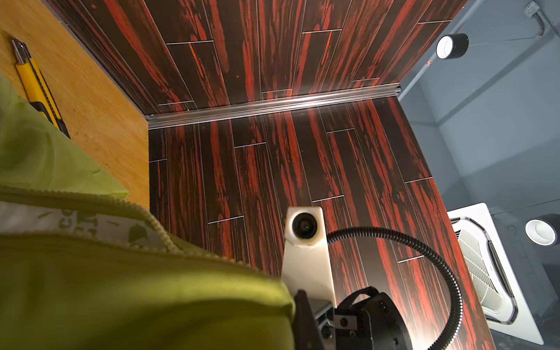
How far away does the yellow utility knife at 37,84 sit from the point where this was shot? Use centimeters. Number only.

35.8

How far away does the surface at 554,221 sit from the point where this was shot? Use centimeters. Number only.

139.1

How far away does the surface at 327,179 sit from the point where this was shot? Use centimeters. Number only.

79.6

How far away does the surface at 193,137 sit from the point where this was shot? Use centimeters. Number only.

82.1

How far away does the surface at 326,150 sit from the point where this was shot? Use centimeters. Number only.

83.0

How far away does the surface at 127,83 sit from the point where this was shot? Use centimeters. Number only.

65.6

